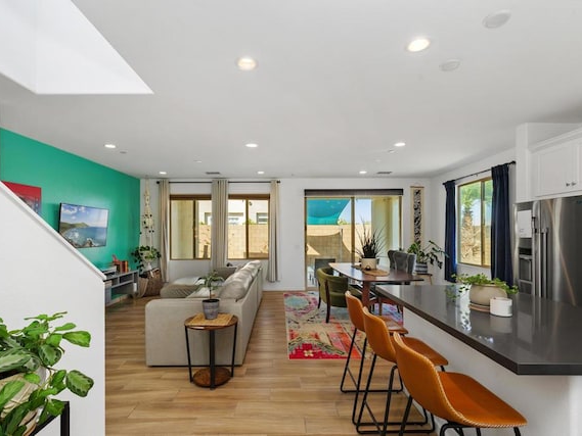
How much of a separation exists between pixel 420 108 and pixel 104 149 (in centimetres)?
427

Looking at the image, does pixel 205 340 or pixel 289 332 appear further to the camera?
pixel 289 332

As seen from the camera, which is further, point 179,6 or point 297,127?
point 297,127

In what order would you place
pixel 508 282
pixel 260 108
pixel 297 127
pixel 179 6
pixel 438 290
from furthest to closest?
pixel 508 282 → pixel 297 127 → pixel 260 108 → pixel 438 290 → pixel 179 6

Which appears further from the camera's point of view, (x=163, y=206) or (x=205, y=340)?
(x=163, y=206)

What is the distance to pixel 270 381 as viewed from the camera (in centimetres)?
283

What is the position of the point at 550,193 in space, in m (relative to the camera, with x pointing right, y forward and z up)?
(2.78, 3.34, 0.26)

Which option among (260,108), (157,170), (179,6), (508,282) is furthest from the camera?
(157,170)

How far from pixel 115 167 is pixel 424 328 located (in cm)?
576

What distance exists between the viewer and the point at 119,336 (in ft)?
13.0

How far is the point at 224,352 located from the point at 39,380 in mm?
2608

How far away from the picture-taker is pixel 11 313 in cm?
111

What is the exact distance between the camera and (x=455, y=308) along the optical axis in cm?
188

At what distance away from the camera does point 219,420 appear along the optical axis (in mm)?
2258

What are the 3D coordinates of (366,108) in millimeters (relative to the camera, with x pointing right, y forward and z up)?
(743, 3024, 1079)

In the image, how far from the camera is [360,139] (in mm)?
4061

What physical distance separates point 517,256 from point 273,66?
3313 mm

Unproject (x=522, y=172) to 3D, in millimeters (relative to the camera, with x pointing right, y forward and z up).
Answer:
(2702, 3639, 539)

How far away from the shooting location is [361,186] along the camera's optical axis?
279 inches

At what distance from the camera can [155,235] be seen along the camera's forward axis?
6.97 metres

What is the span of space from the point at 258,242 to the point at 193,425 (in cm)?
503

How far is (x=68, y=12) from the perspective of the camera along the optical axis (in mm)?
2788

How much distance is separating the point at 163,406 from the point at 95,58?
3108mm
